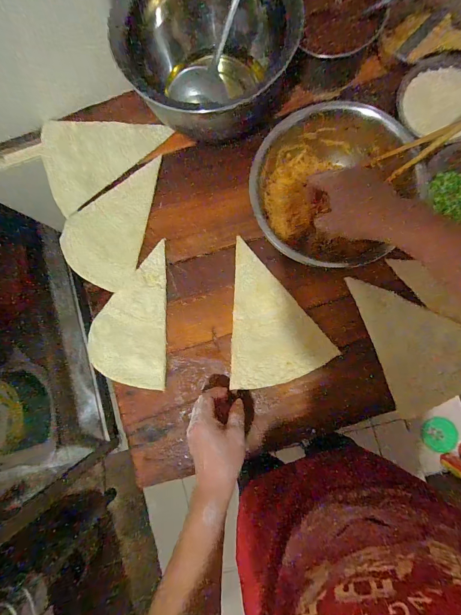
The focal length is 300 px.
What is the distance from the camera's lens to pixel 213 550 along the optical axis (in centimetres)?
33.4

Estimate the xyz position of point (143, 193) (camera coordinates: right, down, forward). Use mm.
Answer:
(-156, -204, 534)

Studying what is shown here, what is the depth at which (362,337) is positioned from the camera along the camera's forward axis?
1.589ft

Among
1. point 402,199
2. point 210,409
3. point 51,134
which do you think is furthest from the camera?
point 51,134

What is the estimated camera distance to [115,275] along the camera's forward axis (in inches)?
20.82

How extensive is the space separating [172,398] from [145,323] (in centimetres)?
13.8

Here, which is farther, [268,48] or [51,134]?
[51,134]

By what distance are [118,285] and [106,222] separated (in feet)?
0.381

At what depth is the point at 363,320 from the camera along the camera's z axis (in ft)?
1.606

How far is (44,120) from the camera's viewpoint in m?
0.576

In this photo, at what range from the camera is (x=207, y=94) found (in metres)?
0.518

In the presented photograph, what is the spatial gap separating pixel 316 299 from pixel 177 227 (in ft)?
0.908

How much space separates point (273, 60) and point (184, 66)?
0.498 feet

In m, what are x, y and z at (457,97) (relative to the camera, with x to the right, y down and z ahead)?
(0.352, -0.326, 0.463)

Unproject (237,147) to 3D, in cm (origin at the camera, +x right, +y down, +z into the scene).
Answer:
(1.2, -27.9, 52.2)

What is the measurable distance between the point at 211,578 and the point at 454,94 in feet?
2.414

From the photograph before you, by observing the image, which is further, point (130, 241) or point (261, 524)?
point (130, 241)

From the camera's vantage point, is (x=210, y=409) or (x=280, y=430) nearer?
(x=210, y=409)

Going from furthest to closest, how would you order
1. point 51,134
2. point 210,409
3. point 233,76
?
point 51,134 → point 233,76 → point 210,409

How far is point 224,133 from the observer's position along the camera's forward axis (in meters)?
0.507

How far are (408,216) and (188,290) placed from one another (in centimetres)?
37.6

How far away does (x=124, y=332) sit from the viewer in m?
0.522

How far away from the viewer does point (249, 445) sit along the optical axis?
0.481 meters
